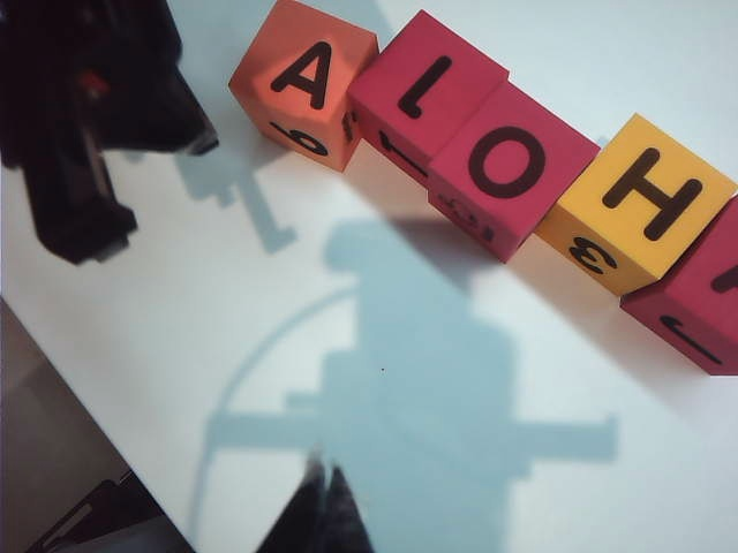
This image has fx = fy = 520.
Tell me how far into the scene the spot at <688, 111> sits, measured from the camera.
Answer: 10.4 in.
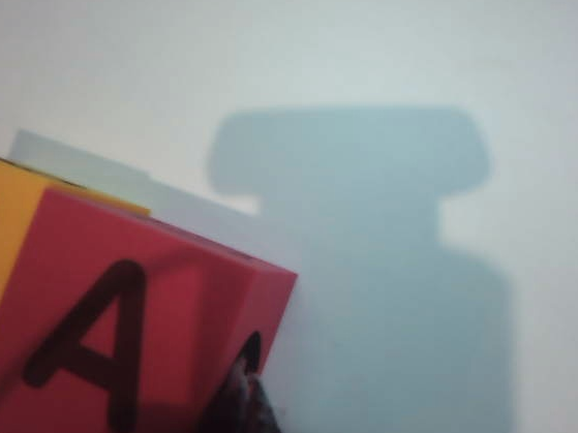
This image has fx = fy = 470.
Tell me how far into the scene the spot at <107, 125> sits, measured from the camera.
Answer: 6.2 in.
